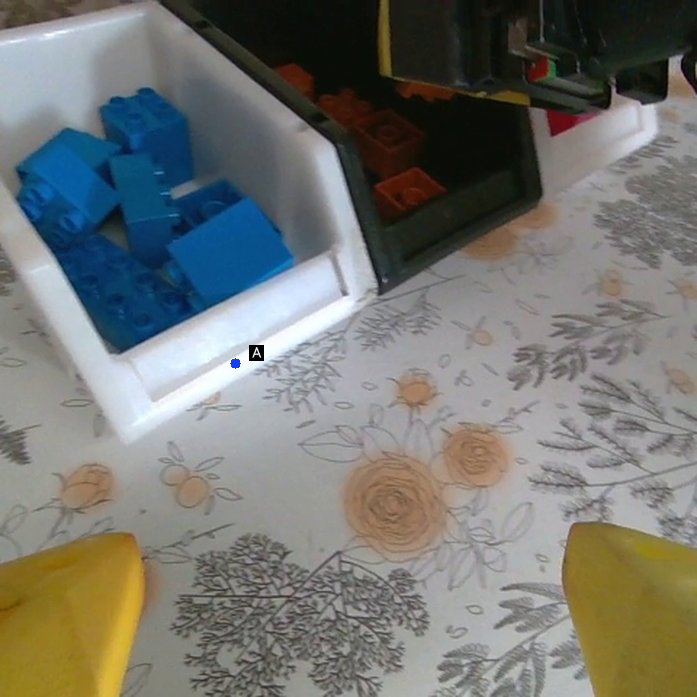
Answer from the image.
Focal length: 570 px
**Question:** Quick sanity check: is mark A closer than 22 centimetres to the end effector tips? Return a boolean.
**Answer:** True

